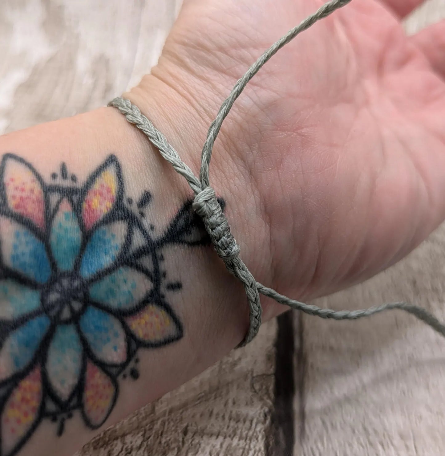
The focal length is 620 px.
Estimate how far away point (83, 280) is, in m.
0.130
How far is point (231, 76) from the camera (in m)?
0.149
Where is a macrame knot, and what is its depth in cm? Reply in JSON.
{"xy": [216, 224], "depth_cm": 13.2}
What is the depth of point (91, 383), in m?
0.131
